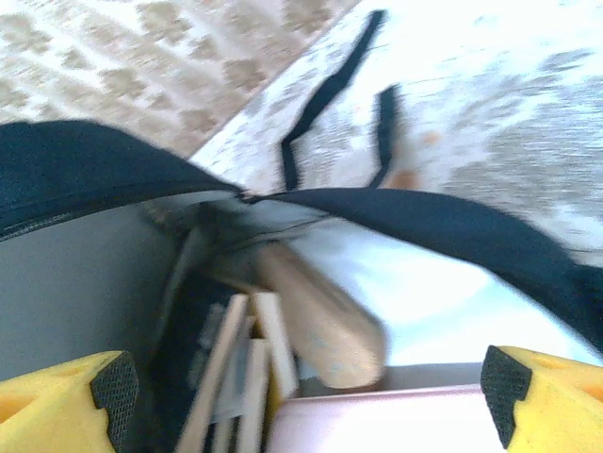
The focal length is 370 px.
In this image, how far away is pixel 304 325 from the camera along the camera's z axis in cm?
30.0

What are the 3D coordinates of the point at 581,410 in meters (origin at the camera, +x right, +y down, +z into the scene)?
(0.047, 0.031, 0.062)

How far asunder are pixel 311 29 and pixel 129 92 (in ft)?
1.040

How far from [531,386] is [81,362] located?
0.099m

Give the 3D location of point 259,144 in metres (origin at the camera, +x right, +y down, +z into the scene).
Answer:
(-0.065, -0.119, 0.539)

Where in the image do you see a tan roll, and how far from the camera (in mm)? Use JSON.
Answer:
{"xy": [320, 326], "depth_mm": 291}

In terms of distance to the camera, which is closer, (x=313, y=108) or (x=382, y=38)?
(x=382, y=38)

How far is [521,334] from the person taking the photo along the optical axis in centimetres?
24.0

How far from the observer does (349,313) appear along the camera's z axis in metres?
0.293

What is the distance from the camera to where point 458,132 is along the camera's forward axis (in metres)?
0.311

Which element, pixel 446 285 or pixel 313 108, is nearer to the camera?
pixel 446 285

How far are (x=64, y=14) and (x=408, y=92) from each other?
0.461 metres

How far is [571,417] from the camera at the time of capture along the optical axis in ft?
0.212

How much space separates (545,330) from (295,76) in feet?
1.417

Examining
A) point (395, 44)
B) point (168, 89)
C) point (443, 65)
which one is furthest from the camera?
point (168, 89)

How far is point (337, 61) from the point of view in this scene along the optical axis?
0.456m

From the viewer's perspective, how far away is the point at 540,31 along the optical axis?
28.2 centimetres

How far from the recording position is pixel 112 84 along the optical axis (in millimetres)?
587
